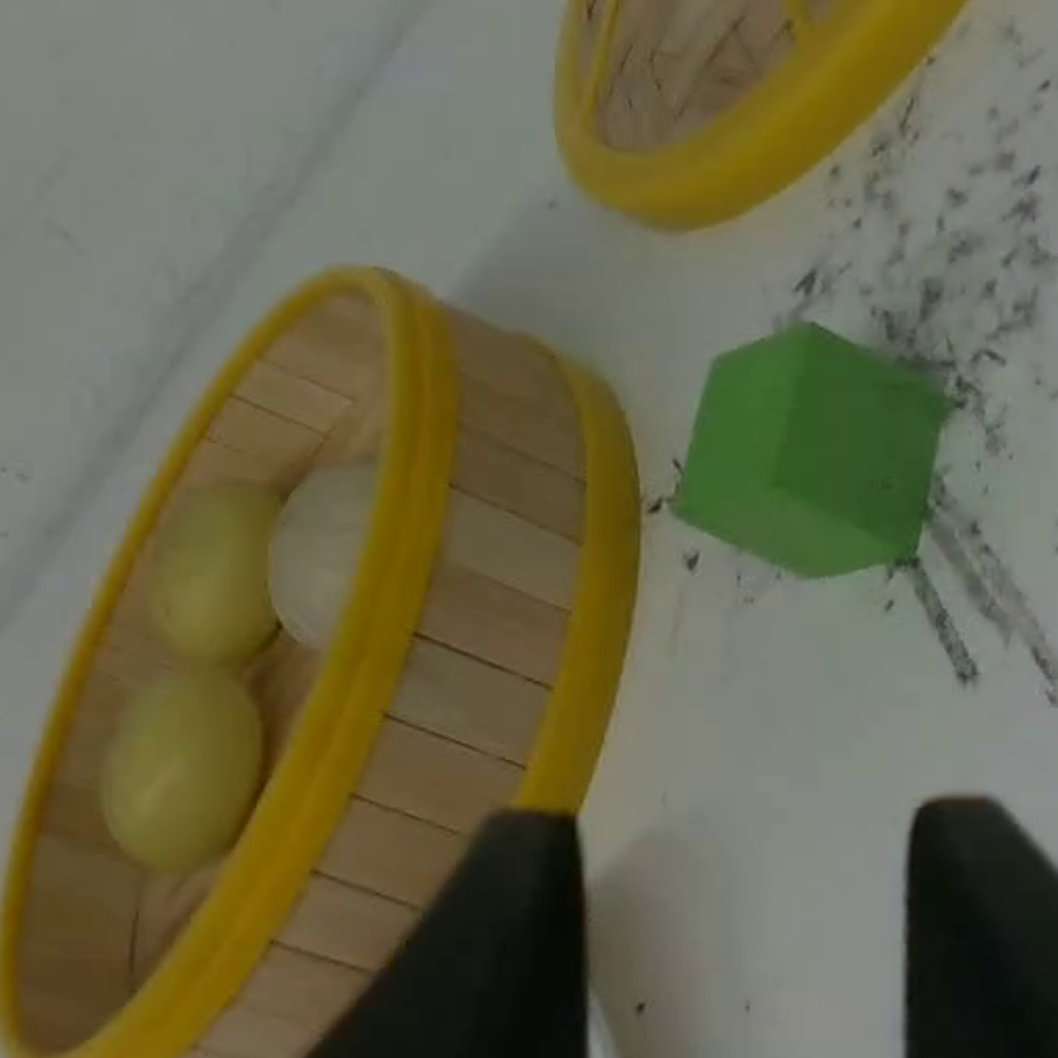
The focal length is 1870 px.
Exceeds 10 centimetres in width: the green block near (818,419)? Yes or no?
No
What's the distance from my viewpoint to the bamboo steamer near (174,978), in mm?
395
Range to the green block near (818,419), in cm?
33.6
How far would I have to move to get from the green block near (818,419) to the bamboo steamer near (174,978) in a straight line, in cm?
18.4
